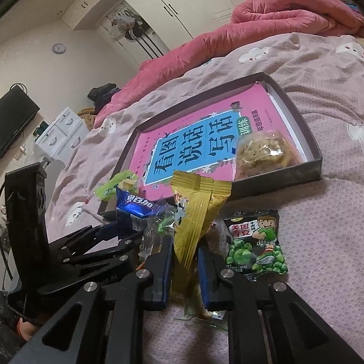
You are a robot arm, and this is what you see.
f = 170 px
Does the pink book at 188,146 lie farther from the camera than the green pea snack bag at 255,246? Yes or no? Yes.
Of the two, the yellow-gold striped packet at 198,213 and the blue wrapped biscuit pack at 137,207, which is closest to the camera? It looks like the yellow-gold striped packet is nearer.
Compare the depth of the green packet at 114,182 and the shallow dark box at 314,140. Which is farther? Farther: the green packet
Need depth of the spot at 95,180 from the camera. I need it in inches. Close to 15.8 in.
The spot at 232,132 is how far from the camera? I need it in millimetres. Roughly 229 mm.
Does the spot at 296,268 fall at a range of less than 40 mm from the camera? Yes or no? No.
